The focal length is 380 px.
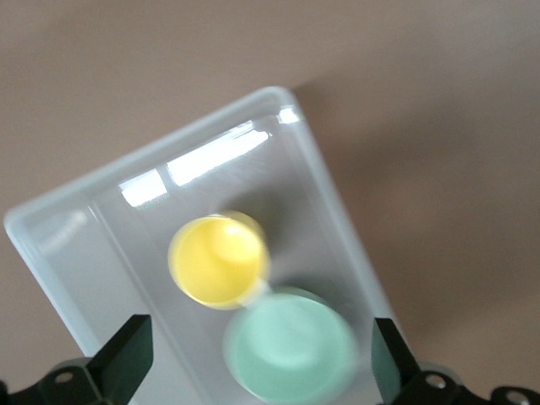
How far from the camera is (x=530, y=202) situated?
37.3 cm

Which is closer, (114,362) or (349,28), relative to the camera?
(114,362)

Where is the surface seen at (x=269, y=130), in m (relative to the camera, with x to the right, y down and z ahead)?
(0.000, -0.072, 0.373)

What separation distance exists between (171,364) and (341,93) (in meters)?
0.345

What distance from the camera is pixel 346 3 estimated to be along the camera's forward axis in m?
0.345

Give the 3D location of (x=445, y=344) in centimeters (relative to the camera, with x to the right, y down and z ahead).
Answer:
(19.7, 16.0, 41.1)

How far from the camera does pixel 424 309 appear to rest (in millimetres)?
404

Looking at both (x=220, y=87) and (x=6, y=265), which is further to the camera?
(x=6, y=265)

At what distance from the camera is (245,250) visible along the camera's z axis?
35.4 centimetres

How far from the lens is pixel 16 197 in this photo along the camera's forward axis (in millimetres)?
399

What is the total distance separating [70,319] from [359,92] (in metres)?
0.328

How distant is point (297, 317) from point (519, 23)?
0.370 m

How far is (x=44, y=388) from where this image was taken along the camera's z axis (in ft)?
0.342

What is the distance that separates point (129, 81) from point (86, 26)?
64 millimetres

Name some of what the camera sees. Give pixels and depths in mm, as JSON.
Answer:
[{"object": "bowl", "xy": [289, 348], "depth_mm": 420}, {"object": "cup", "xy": [218, 259], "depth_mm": 363}]

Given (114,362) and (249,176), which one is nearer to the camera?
(114,362)

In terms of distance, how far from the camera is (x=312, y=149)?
0.374m

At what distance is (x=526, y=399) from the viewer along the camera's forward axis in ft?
0.301
